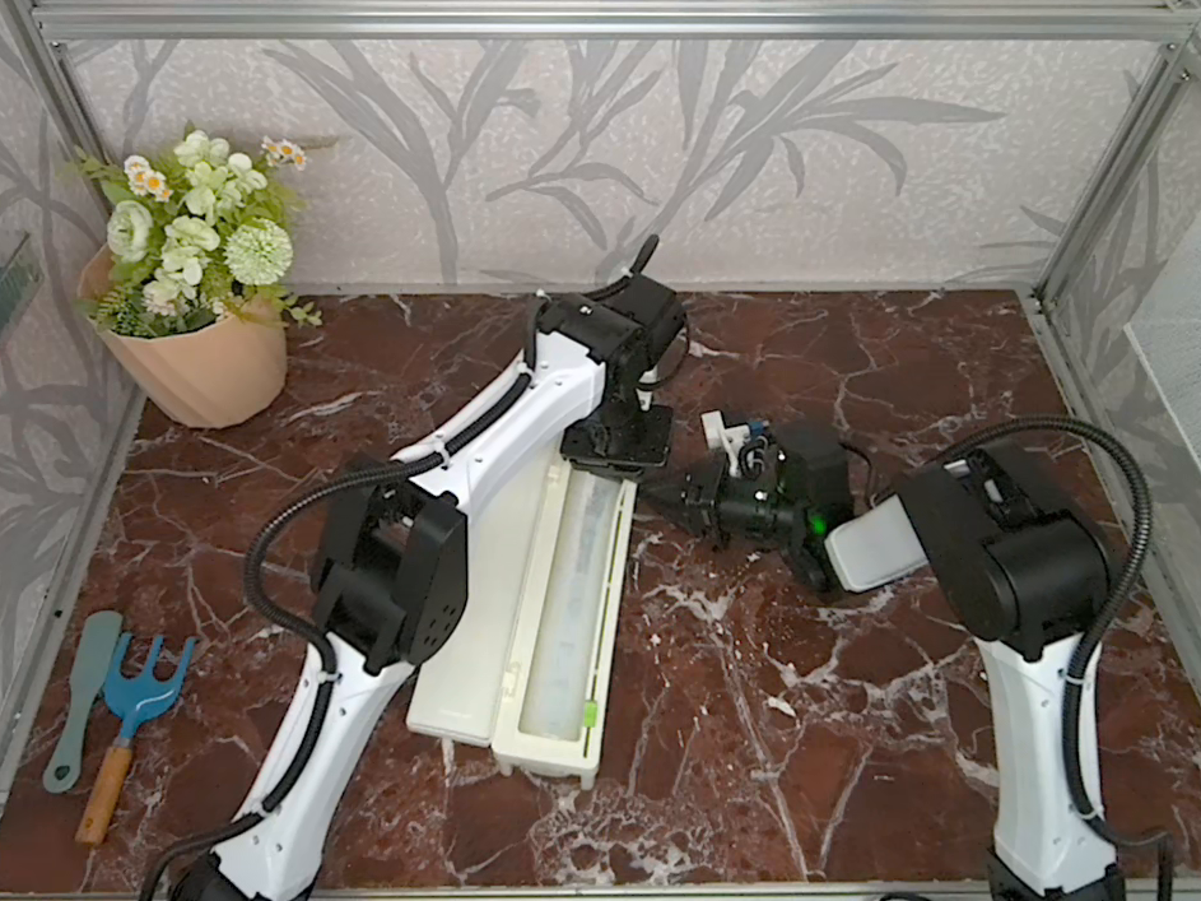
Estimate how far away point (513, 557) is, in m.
0.892
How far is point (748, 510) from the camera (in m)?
0.919
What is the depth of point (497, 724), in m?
0.802
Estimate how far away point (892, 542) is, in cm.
72.6
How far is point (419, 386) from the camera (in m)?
1.139
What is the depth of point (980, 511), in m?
0.669
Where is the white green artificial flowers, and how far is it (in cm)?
(234, 209), 88.7 cm
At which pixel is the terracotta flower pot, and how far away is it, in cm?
(237, 363), 97.1 cm
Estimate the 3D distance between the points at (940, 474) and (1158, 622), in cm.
48.6
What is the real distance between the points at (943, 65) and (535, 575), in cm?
71.0
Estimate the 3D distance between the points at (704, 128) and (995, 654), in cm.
68.0
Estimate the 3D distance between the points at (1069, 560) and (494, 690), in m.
0.469
